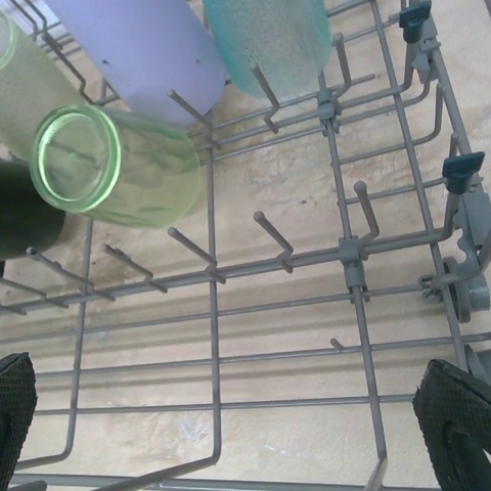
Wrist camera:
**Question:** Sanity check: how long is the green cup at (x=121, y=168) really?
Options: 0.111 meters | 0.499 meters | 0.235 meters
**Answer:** 0.111 meters

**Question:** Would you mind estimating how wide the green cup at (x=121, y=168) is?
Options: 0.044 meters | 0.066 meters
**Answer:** 0.066 meters

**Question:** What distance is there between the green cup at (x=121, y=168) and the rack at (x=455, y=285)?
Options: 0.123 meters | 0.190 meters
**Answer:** 0.190 meters

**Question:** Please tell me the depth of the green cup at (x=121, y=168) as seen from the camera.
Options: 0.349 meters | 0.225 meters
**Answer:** 0.225 meters

